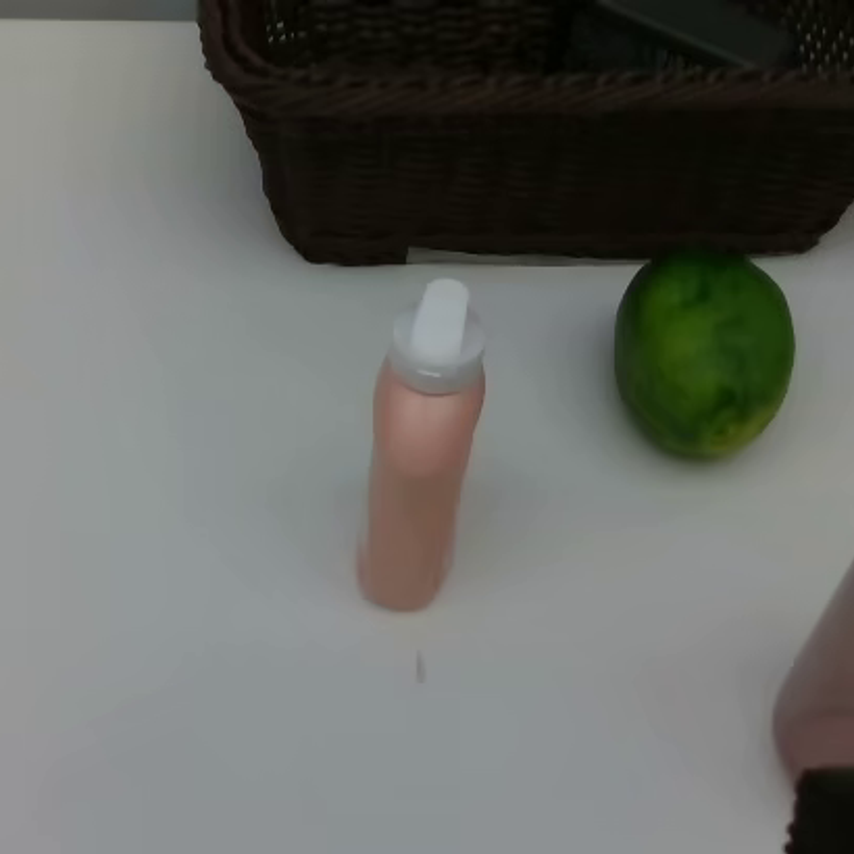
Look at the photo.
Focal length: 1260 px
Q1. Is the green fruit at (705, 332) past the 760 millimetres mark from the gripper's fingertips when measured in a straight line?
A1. no

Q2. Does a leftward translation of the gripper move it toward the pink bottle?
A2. no

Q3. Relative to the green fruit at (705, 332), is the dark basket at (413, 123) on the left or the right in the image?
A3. left

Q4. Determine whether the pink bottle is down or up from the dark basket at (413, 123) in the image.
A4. down

